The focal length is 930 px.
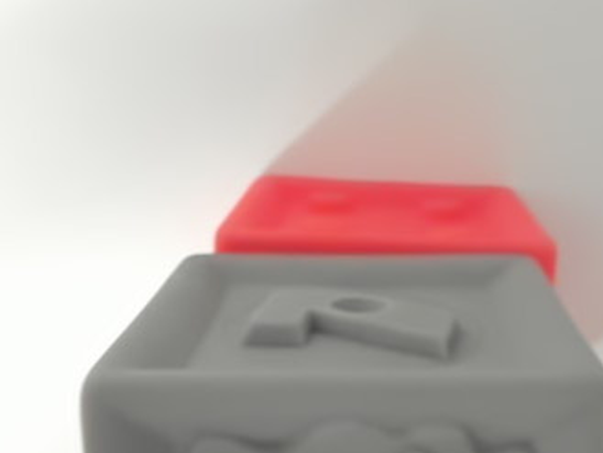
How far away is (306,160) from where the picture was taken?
195 mm

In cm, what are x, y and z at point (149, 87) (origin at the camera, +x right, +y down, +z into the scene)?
(-3.1, -2.8, 19.5)

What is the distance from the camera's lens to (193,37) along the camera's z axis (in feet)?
0.632

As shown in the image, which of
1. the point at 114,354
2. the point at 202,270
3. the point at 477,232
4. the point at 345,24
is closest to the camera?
the point at 114,354

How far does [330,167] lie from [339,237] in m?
0.047

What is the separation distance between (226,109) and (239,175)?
0.54 inches

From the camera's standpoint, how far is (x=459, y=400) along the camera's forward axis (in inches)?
3.65

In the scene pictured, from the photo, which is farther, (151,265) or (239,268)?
(151,265)

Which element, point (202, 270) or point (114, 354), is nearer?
point (114, 354)

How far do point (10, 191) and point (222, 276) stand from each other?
0.084 m

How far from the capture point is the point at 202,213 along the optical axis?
20.0 centimetres

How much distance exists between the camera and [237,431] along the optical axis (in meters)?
0.096

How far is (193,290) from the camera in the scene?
0.128 meters

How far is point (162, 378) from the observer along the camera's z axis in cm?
9.6

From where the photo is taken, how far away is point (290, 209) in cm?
17.1

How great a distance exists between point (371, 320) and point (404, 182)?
85 millimetres

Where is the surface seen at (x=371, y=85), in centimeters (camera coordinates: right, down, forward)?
(1.4, -2.9, 19.1)

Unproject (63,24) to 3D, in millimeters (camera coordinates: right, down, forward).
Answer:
(-47, -40, 194)

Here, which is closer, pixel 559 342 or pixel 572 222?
pixel 559 342

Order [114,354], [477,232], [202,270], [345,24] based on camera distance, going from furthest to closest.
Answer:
1. [345,24]
2. [477,232]
3. [202,270]
4. [114,354]

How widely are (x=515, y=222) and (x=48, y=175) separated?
9.8 cm

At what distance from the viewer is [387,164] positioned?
0.637 feet

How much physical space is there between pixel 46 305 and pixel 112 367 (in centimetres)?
11.5
